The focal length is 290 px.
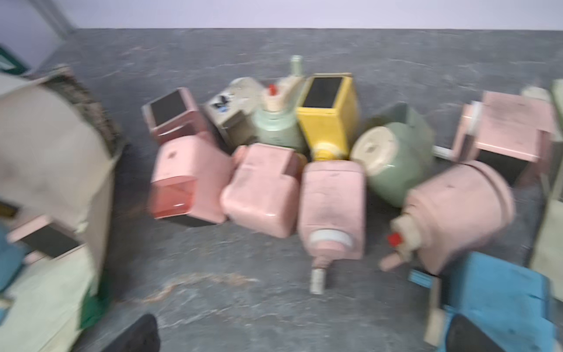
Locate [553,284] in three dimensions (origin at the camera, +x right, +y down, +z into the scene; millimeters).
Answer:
(225, 83, 232)

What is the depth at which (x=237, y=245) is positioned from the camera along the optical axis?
325 mm

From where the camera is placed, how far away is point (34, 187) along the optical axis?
29.0 cm

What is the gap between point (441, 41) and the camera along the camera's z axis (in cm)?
42.1

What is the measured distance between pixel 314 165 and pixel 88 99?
11.67 inches

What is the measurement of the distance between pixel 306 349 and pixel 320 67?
1.165 ft

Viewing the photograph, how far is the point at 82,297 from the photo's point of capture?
30.1 centimetres

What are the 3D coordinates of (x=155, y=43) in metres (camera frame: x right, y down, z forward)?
(-0.250, -0.249, 0.598)

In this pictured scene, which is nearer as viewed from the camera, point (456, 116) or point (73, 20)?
point (456, 116)

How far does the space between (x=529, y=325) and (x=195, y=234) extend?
305mm

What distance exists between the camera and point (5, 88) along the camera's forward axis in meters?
0.289

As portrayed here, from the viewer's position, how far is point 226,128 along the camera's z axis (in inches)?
14.25

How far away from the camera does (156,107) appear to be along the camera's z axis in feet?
1.145

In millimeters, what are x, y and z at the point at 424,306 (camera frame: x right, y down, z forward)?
(125, 106, 254)

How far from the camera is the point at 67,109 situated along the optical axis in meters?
0.327

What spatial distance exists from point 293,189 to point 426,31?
33.9 centimetres

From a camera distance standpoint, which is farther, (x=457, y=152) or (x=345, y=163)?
(x=457, y=152)

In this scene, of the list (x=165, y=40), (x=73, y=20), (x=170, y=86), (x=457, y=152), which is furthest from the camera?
(x=73, y=20)

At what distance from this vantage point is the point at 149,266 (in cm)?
33.8

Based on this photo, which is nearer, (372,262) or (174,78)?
(372,262)

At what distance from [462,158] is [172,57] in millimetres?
506

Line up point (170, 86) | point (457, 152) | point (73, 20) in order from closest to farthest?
point (457, 152), point (170, 86), point (73, 20)

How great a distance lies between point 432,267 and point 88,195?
0.348 meters
